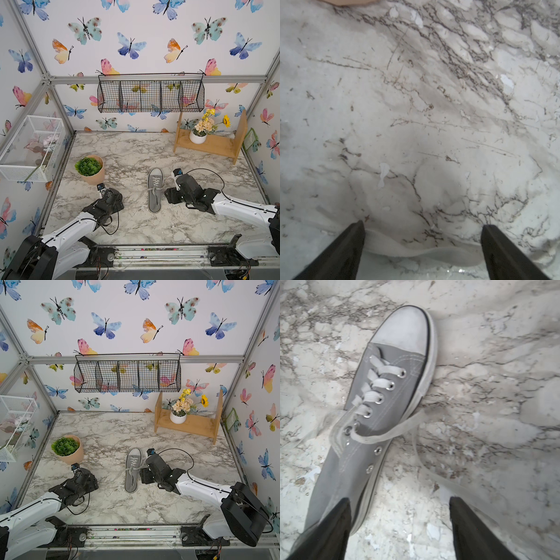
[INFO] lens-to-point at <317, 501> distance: 138 mm
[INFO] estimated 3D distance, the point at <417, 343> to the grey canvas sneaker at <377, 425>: 86 mm
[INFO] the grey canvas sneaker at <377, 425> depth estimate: 137 mm
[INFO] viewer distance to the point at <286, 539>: 178 mm
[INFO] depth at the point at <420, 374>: 161 mm
